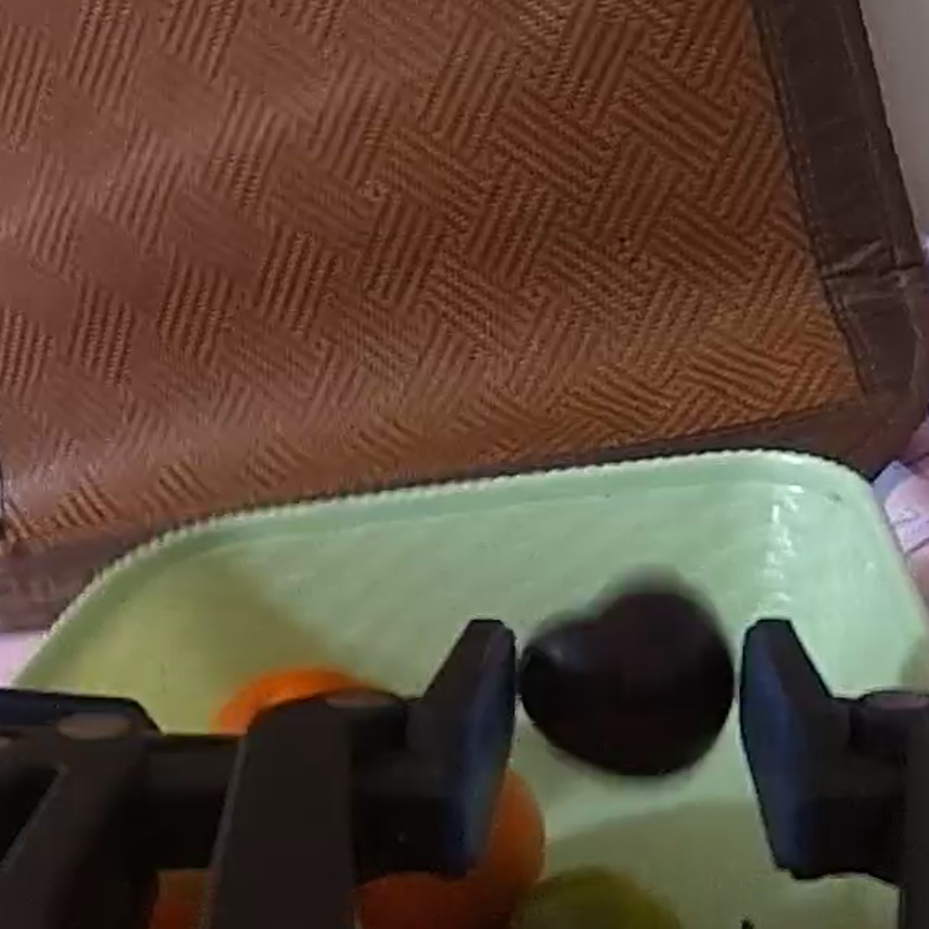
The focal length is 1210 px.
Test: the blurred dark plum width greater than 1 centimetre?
Yes
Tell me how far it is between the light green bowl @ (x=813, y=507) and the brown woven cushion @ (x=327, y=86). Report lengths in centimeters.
23.1
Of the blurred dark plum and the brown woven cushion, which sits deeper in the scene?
brown woven cushion
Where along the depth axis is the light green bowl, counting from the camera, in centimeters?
23.9
